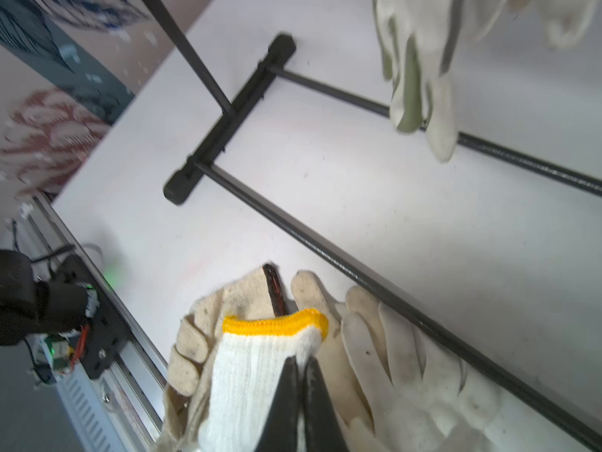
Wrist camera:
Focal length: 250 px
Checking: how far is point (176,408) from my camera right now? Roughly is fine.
Around 27 cm.
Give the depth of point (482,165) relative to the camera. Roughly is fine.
28 cm or so.
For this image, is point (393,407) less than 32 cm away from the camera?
Yep
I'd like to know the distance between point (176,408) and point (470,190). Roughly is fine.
Approximately 38 cm.
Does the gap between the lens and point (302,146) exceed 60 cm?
Nope
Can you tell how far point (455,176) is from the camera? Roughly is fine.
29 cm or so.
